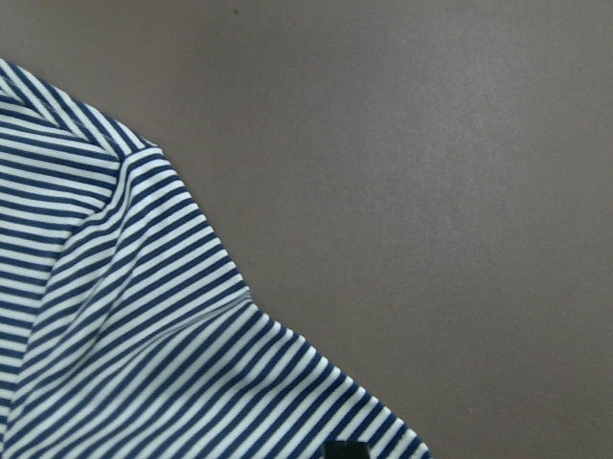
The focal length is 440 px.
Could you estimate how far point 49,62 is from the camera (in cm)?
22.1

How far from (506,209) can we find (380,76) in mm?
85

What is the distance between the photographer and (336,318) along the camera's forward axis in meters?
0.185

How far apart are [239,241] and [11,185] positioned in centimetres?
10.9

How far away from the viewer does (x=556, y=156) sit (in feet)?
0.655

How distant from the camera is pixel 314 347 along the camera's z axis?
18.2cm

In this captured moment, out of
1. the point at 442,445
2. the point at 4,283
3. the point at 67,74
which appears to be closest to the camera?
the point at 442,445

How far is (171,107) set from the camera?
212 mm

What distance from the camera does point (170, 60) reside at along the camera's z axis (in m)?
0.219

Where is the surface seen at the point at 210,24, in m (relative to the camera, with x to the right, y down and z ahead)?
(-0.049, -0.103, 0.223)

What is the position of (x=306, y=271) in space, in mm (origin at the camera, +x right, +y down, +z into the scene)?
(-1, 19, 190)

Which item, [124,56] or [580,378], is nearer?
[580,378]

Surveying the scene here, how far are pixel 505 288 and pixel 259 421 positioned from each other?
0.114 metres

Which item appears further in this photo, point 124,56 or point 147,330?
point 124,56

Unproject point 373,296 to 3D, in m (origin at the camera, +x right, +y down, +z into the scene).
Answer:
(0.027, 0.029, 0.186)

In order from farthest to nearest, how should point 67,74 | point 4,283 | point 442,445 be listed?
point 67,74
point 4,283
point 442,445

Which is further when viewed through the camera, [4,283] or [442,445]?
[4,283]

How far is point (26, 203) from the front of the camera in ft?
0.658

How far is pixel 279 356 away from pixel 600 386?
128 mm

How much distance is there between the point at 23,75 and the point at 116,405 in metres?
0.160

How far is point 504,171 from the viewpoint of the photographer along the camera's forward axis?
199mm

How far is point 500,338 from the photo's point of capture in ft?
0.592

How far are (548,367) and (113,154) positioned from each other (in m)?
0.203
